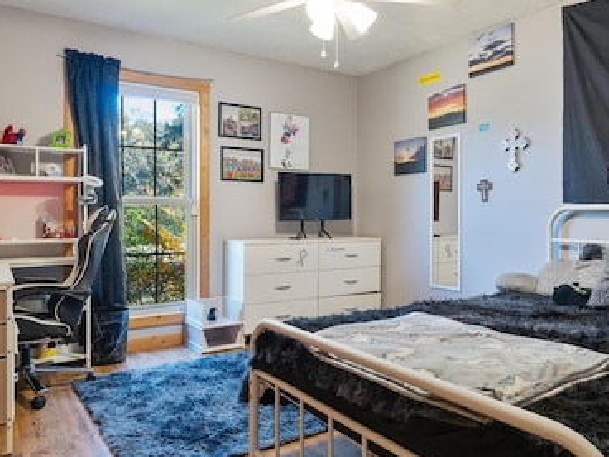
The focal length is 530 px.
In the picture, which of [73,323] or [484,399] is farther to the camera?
[73,323]

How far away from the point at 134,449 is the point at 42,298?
50.5 inches

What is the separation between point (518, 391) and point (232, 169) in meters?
3.64

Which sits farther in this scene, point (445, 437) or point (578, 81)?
point (578, 81)

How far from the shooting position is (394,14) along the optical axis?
3.55 m

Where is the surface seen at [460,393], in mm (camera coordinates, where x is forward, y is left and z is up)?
(1091, -334, -350)

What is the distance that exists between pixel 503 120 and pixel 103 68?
2891mm

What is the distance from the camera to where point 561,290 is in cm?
256

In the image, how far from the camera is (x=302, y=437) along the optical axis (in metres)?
1.75

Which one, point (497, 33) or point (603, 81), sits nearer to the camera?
point (603, 81)

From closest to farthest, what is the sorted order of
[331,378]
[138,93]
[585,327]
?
[331,378]
[585,327]
[138,93]

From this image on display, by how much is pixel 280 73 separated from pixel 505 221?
7.90 feet

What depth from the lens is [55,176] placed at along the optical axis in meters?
3.69

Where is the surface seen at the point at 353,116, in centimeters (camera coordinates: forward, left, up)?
(517, -50, 109)

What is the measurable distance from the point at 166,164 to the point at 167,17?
116 centimetres

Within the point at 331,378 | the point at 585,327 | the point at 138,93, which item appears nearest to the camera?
the point at 331,378

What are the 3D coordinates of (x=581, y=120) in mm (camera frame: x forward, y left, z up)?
(3052, -1684, 656)

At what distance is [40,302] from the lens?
327 centimetres

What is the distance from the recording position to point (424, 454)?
4.15 ft

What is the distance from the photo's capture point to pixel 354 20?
2.68m

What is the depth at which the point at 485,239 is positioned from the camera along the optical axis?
12.3 feet

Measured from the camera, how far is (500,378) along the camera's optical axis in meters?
1.26

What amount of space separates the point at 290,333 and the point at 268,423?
981 mm
